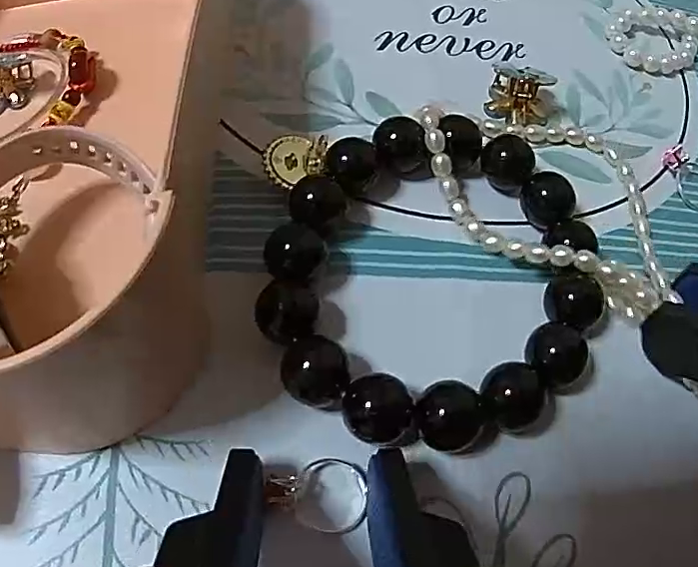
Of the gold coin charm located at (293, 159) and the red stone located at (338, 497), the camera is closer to the red stone.
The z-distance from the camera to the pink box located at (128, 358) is 0.104 m.
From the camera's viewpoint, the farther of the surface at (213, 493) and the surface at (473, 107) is the surface at (473, 107).
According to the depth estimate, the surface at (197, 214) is 0.136 m from the camera.
